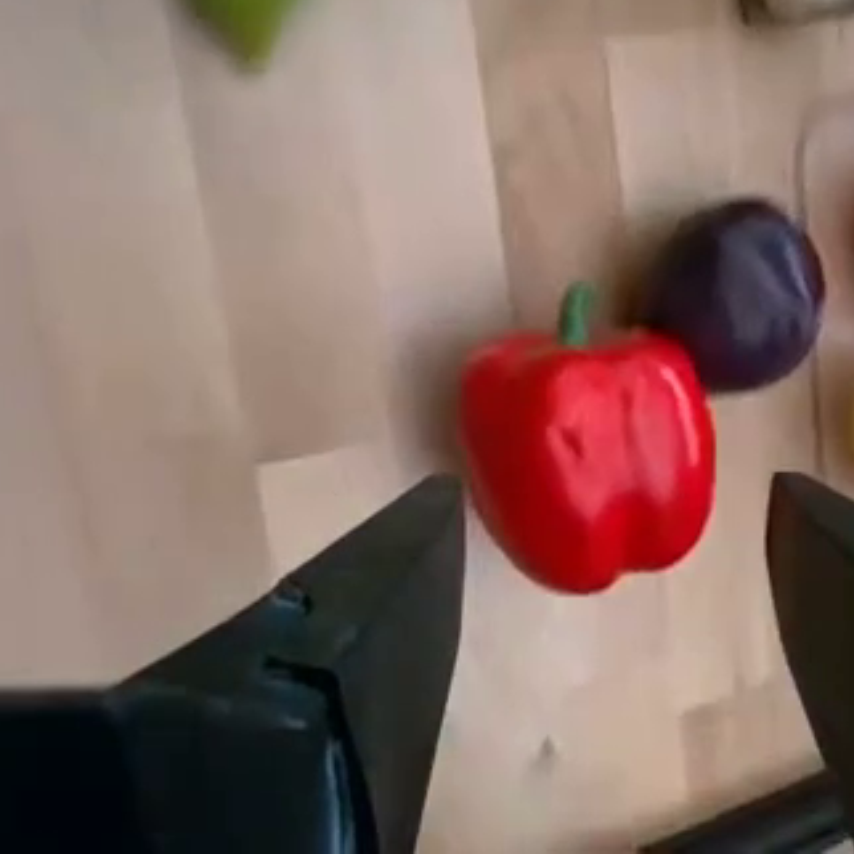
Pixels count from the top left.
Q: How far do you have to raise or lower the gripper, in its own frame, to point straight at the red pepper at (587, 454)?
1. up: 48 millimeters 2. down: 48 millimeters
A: 2
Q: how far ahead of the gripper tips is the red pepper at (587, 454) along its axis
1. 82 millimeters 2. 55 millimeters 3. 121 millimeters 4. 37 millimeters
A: 3
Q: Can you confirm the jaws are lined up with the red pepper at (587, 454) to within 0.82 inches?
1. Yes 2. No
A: 2
